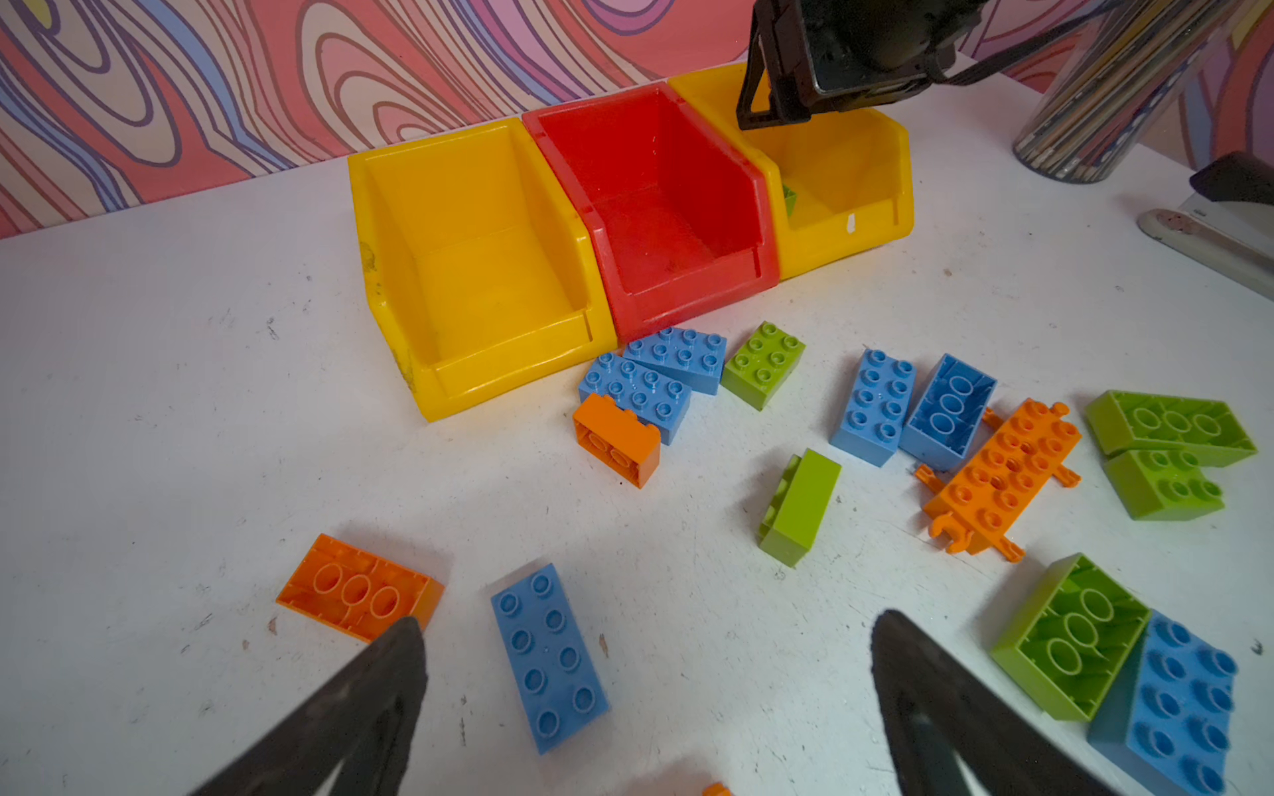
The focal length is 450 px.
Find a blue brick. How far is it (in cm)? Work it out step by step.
Position in the image: (559, 686)
Edge pixels: (514, 672), (584, 644)
Apparent size = √((584 - 514)² + (672 - 644)²) = 75 px
Physical size ≈ 3.2 cm
Depth = focal length × physical size / apparent size = 450 × 3.2 / 75 = 19.2 cm
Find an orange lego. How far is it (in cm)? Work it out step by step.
Position in the image: (352, 590)
Edge pixels: (297, 568), (428, 622)
Apparent size = √((428 - 297)² + (622 - 568)²) = 142 px
Physical size ≈ 7.1 cm
Depth = focal length × physical size / apparent size = 450 × 7.1 / 142 = 22.5 cm
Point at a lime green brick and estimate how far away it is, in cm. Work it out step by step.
Position in the image: (1063, 648)
Edge pixels: (1031, 697), (1114, 581)
Apparent size = √((1114 - 1031)² + (697 - 581)²) = 143 px
Physical size ≈ 6.8 cm
Depth = focal length × physical size / apparent size = 450 × 6.8 / 143 = 21.4 cm
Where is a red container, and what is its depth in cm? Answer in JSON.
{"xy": [665, 192], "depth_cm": 40.0}
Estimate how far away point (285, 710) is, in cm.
20.3
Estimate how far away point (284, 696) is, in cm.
20.6
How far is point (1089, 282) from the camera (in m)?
0.346
